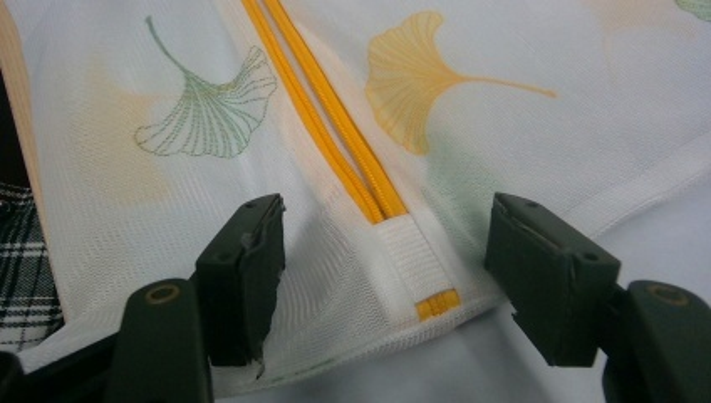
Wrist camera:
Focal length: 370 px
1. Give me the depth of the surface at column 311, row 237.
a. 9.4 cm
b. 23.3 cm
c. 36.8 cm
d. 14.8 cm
a
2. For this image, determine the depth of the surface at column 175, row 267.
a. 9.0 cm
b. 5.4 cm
a
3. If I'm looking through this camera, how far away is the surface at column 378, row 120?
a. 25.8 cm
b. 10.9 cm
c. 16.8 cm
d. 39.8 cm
b
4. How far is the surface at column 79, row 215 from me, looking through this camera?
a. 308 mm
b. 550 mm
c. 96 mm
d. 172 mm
c
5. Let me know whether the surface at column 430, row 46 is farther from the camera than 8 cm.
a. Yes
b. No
a
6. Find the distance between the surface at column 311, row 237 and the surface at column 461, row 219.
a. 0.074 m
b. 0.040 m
b
